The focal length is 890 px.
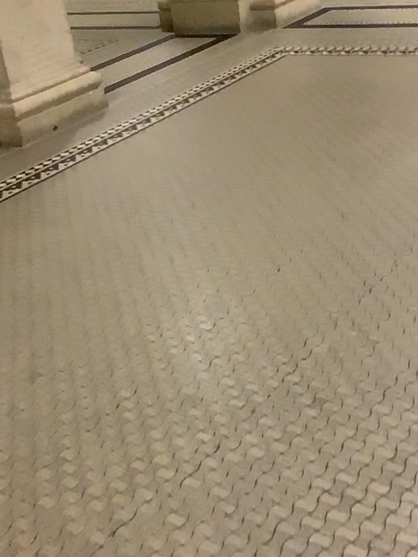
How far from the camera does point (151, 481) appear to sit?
208 centimetres

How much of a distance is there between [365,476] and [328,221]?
1.51 meters

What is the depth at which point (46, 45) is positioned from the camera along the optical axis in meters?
4.96

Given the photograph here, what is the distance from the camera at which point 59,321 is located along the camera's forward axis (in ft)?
9.50

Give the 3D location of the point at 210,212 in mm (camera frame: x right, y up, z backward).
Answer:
(7, 264, -3575)

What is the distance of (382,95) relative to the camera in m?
4.75

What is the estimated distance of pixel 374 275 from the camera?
9.44 ft

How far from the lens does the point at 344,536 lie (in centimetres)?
182

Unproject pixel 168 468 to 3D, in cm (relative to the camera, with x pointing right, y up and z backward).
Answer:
(-10, -45, -212)

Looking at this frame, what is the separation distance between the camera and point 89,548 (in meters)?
1.90

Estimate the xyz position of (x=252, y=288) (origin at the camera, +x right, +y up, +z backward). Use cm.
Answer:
(14, -3, -292)

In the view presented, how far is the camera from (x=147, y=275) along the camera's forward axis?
3120 millimetres

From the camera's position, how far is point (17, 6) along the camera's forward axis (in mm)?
4725

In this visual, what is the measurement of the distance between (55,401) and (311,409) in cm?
72
